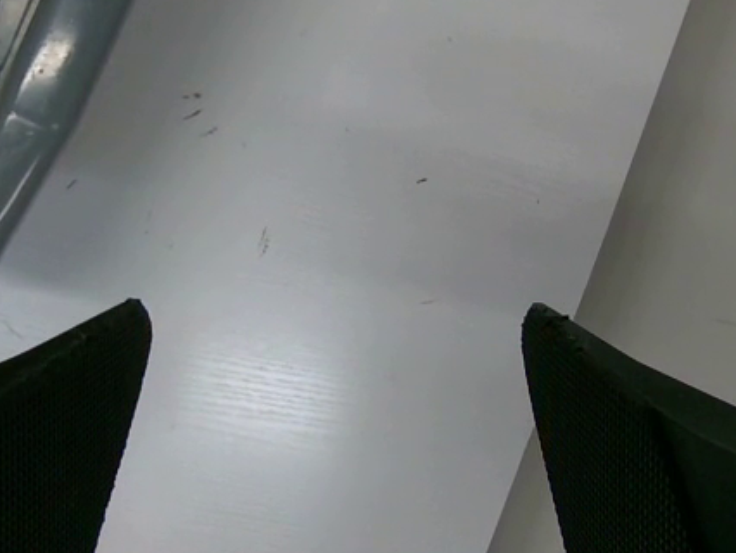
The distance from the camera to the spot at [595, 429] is 10.5cm.
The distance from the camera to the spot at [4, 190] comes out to 25.1cm.
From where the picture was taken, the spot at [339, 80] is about 40.9cm away.
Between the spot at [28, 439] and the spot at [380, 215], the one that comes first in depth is the spot at [28, 439].
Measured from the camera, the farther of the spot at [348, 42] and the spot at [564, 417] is the spot at [348, 42].
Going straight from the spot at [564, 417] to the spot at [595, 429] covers 1.5cm.
